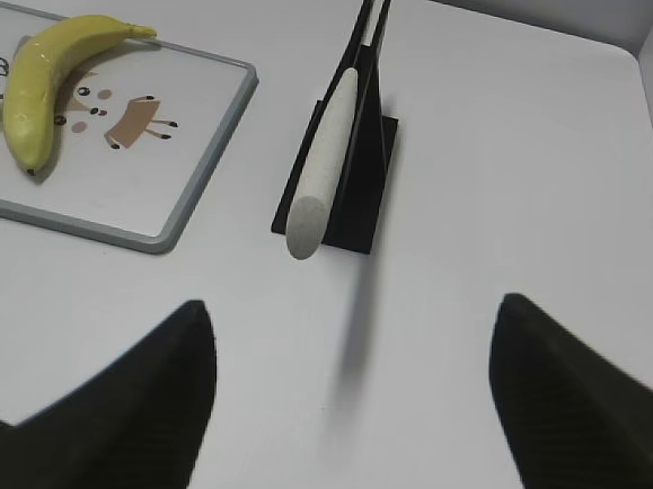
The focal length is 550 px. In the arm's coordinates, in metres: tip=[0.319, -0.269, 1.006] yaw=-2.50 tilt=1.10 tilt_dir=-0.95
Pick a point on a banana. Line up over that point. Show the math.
Banana: at (49, 55)
Going straight down, the gripper lands: below the picture
Gap right in the picture ≈ -0.225 m
Gap up in the picture ≈ 0.323 m
Picture right, in the arm's axes = (cos(yaw), sin(yaw)) = (cos(-2.50), sin(-2.50)) = (-0.801, -0.598)
Picture up, in the arm's axes = (-sin(yaw), cos(yaw)) = (0.598, -0.801)
Move = gap right * picture right + gap up * picture up = -0.225 * (-0.801, -0.598) + 0.323 * (0.598, -0.801) = (0.373, -0.124) m
Target = tip + move = (0.319, -0.269) + (0.373, -0.124) = (0.692, -0.393) m
Length of the move = sqrt(0.373^2 + (-0.124)^2) = 0.393 m
Lined up before moving (within 0.02 m)? 0.393 >= 0.02, so no
